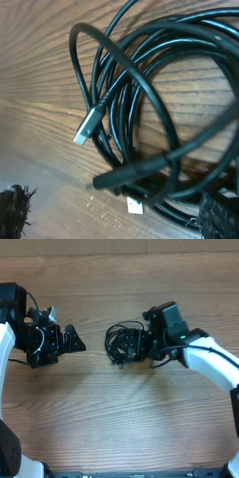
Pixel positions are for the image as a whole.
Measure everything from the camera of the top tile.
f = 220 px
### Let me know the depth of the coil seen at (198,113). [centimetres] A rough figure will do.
14 cm

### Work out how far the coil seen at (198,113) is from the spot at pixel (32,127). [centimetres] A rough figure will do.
21 cm

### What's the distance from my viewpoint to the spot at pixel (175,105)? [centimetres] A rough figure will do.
15 cm

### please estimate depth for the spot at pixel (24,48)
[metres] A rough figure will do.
0.27 m

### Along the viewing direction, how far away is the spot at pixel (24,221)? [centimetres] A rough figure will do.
9 cm

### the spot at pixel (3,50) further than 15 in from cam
no

